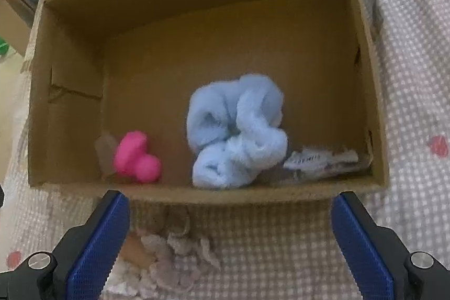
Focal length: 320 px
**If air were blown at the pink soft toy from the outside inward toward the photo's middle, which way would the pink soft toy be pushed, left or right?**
right

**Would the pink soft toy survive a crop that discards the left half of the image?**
no

